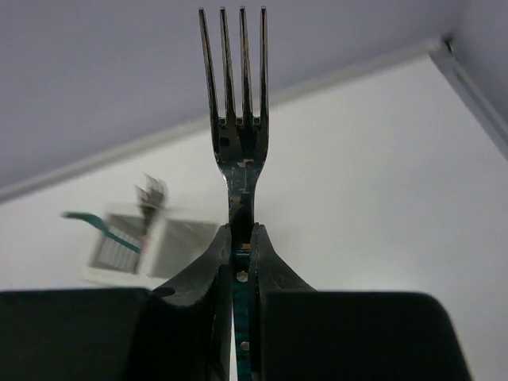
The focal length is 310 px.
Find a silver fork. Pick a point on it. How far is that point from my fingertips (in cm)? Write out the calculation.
Where the fingertips would meet: at (244, 233), depth ≈ 14.9 cm
Silver fork: at (239, 136), depth ≈ 13.8 cm
Forward = object depth - fingertip depth = 13.8 - 14.9 = -1.1 cm
Right of the fingertips ≈ -0.2 cm
Down from the fingertips ≈ -4.4 cm
Distance = √(forward² + right² + down²) = √((-1.1)² + (-0.2)² + (-4.4)²) = 4.5 cm
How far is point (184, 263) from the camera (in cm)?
45.2
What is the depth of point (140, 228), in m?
0.422
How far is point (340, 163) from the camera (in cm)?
52.2
